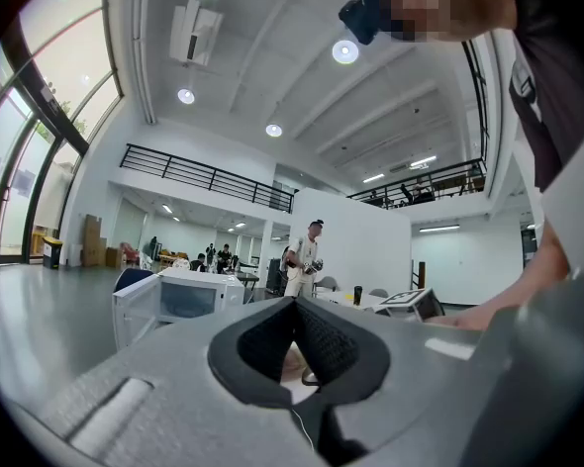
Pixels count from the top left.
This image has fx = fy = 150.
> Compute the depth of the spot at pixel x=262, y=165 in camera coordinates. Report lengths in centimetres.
Depth: 500.9 centimetres.
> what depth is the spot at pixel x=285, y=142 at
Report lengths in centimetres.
About 534.1 centimetres.
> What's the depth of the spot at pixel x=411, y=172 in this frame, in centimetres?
About 528.0 centimetres from the camera.
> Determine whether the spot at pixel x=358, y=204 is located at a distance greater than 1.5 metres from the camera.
Yes
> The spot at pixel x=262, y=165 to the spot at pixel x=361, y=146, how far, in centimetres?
Looks like 390.3 centimetres.
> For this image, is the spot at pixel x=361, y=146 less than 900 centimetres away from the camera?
Yes
